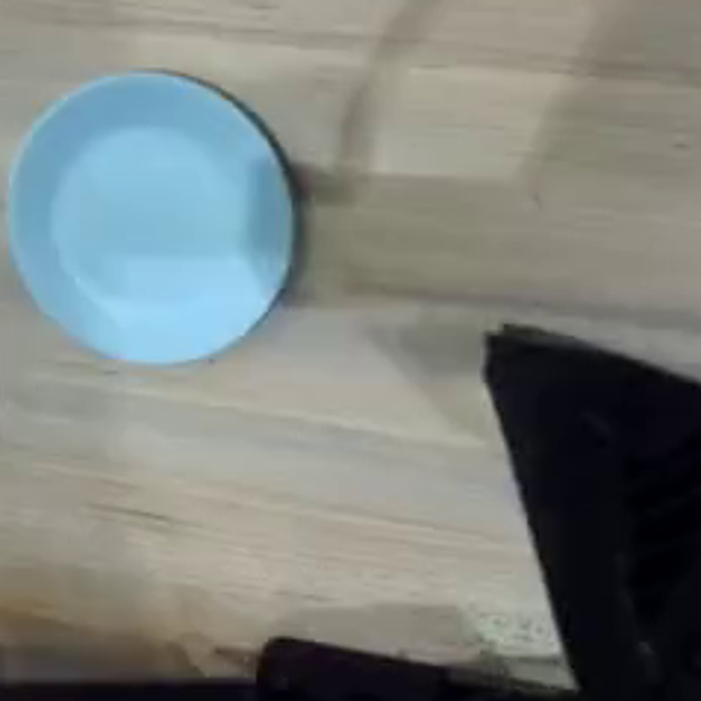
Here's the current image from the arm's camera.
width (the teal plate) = 4.4 in
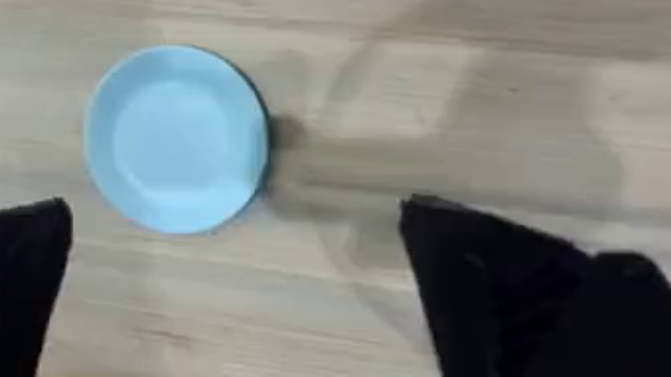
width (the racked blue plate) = 4.5 in
